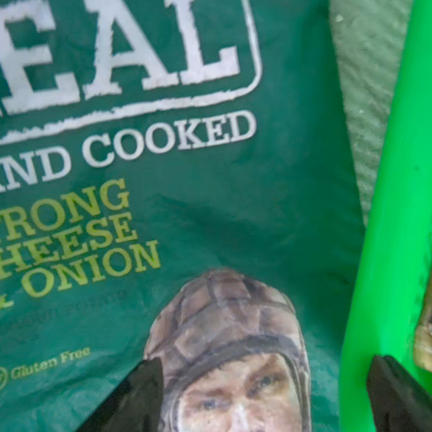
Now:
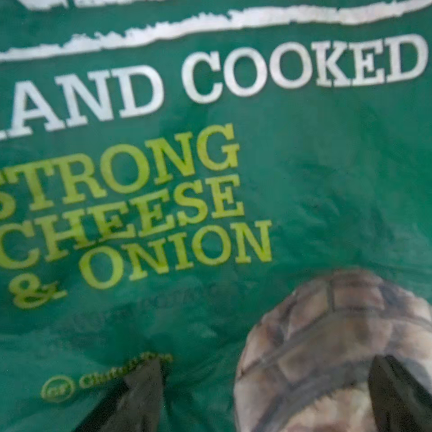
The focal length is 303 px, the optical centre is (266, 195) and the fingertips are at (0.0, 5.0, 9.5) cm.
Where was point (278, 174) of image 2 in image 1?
[158, 209]
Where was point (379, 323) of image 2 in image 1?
[249, 308]
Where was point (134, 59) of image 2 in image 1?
[50, 143]
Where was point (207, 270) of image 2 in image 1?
[116, 280]
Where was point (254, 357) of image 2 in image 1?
[157, 343]
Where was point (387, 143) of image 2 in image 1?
[234, 182]
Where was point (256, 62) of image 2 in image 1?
[136, 137]
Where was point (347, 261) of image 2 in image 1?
[216, 263]
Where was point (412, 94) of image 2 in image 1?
[249, 147]
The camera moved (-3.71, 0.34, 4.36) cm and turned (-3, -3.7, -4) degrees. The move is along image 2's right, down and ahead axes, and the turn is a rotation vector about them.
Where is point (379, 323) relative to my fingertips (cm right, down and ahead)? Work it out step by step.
Same point in image 1: (249, 308)
Lens distortion: small
Corrected for the turn = (249, 308) rotated by (3, 3.7, 4) degrees = (262, 289)
Shift in x = 262 - 379 = -117 px
Pixels from centre = 262 - 266 = -4 px
Depth = (focal length × move right - pixels from centre × move ahead) / shift = (303 × (-3.71) - (-4) × 4.36) / (-117) = (-1124.13 - (-17.44)) / (-117) = -1106.69 / (-117) = 9.5 cm
Right of the camera ≈ 3.5 cm
Down from the camera ≈ 3.7 cm
Offset = (right, down, depth) - fingertips = (3.5, 3.7, 9.5) - (0.0, 5.0, 9.5) = (3.5, -1.3, 0.0) cm
Would the fingertips close on that exact spot? maybe
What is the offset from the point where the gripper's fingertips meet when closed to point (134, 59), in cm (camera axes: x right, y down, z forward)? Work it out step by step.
Same point in image 1: (50, 143)
Lens distortion: small
Corrected for the turn = (50, 143) rotated by (3, 3.7, 4) degrees = (80, 115)
Shift in y = 115 - 59 = 56 px
Pixels from centre = 115 - 195 = -80 px
Depth = (focal length × move down - pixels from centre × move ahead) / shift = (303 × 0.34 - (-80) × 4.36) / 56 = (103.02 - (-348.8)) / 56 = 451.82 / 56 = 8.1 cm
Right of the camera ≈ -3.5 cm
Down from the camera ≈ -3.4 cm
Offset = (right, down, depth) - fingertips = (-3.5, -3.4, 8.1) - (0.0, 5.0, 9.5) = (-3.5, -8.4, -1.4) cm
Would the fingertips close on that exact spot? no
